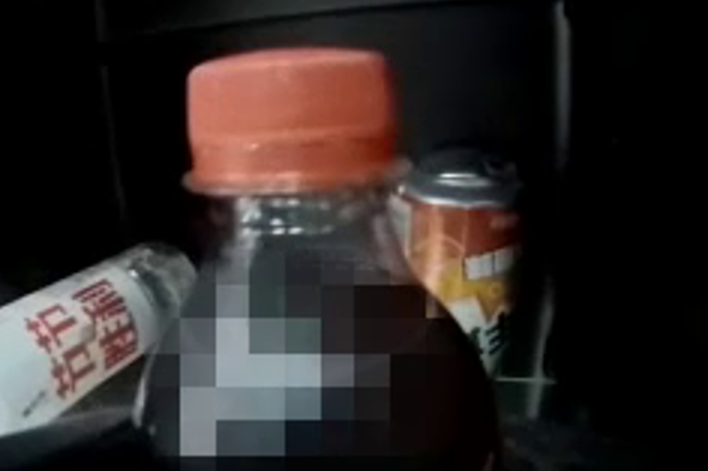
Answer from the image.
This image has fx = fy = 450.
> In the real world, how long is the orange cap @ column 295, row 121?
0.031 m
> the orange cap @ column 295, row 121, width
0.020 m
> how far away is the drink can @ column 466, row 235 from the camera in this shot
0.207 m
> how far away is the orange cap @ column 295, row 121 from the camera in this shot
0.061 m
